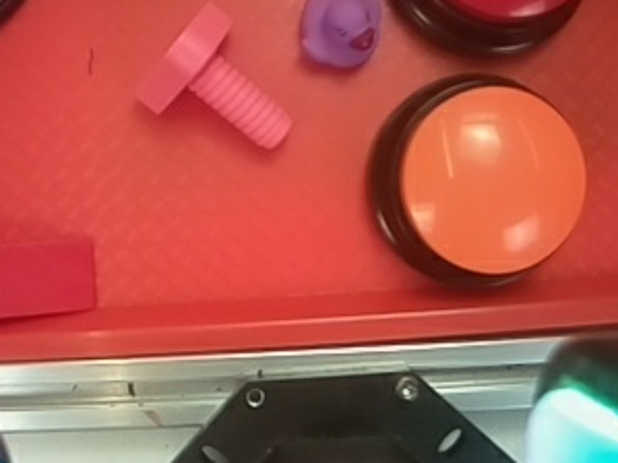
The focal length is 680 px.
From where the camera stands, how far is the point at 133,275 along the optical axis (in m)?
0.28

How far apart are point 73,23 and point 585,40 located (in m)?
0.22

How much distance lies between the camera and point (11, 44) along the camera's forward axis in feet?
0.93

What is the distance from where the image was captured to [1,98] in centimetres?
28.2

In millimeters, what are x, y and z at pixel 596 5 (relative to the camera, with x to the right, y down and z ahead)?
(125, -98, 291)

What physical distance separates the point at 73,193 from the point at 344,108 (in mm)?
120

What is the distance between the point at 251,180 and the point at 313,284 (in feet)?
0.17

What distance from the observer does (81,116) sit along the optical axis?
0.28 m

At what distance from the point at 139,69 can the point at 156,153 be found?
3.7 cm

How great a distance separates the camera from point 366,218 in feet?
0.95

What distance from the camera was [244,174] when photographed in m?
0.29

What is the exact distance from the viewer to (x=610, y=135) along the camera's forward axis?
292mm

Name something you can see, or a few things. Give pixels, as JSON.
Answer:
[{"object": "red tray", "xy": [273, 300]}, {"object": "red wedge block", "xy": [9, 278]}, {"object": "orange button", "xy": [482, 176]}, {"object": "tiny purple duck", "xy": [340, 25]}, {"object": "hot-pink toy bolt", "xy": [211, 83]}]

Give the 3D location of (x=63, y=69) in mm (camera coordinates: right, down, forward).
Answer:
(-105, -69, 283)

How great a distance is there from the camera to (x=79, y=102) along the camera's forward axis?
28.3cm
